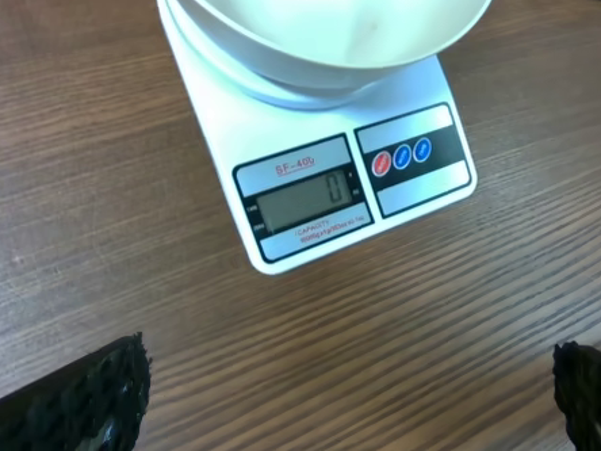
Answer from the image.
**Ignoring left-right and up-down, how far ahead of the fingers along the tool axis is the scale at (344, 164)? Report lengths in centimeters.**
Roughly 16.8 centimeters.

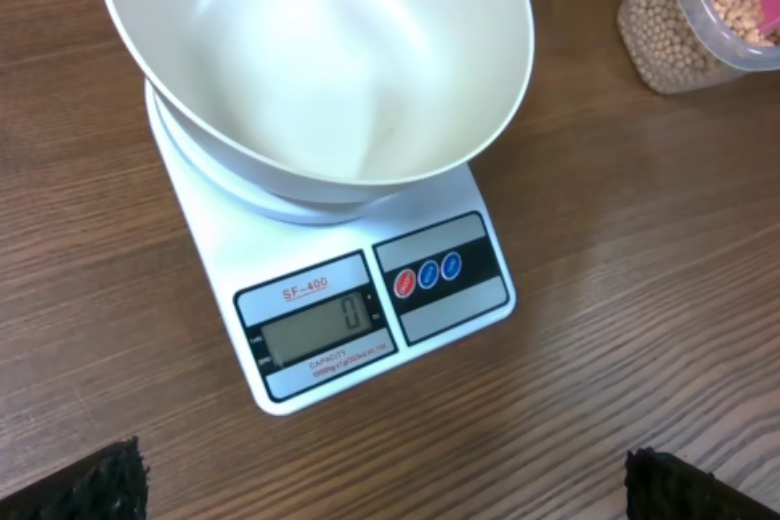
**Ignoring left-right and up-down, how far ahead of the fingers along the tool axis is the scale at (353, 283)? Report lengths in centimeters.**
Roughly 16.5 centimeters.

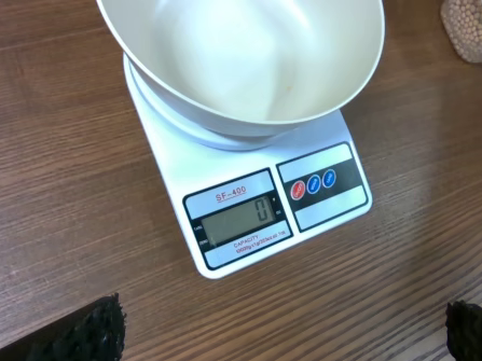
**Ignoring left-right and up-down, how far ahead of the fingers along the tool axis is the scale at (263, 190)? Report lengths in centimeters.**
Roughly 16.5 centimeters.

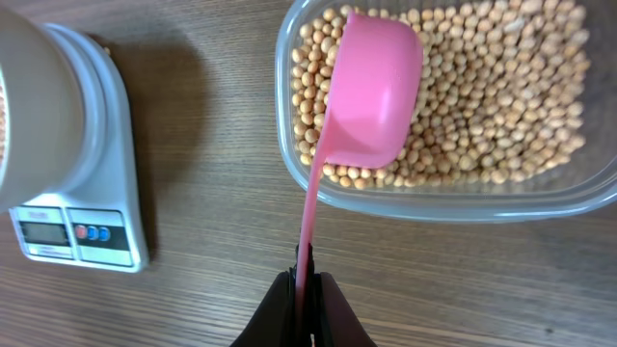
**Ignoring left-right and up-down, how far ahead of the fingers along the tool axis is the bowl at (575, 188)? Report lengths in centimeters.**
Roughly 4.6 centimeters.

